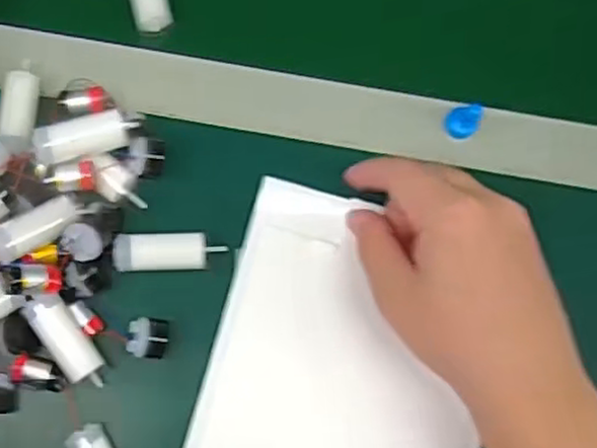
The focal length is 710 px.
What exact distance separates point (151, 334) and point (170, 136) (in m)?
0.118

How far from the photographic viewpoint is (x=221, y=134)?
0.412m

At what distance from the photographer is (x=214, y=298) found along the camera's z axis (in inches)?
15.56

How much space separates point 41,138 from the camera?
35.4 cm

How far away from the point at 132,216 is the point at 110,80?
0.084 metres

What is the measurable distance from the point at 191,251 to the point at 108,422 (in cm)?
10.4

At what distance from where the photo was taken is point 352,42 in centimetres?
68.3

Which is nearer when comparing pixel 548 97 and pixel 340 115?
pixel 340 115

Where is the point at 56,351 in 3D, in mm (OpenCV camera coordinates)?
(-124, 65, 345)

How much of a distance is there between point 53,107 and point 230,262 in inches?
5.53

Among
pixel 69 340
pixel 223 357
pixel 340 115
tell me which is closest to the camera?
pixel 69 340

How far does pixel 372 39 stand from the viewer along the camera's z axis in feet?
2.241

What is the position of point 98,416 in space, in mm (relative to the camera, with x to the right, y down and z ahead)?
(-109, 105, 371)

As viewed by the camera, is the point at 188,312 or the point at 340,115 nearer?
the point at 188,312

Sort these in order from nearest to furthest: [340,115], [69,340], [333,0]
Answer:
1. [69,340]
2. [340,115]
3. [333,0]

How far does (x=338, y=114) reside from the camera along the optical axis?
0.443 m

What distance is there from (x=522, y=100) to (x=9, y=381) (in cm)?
54.8

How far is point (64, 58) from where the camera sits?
400 millimetres

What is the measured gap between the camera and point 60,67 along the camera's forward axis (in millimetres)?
401

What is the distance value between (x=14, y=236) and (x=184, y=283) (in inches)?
3.85

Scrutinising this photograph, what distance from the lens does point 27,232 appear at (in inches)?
13.95

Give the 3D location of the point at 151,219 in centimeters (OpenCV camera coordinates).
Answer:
(-8.5, -0.3, 39.8)

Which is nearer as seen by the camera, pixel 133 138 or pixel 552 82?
pixel 133 138
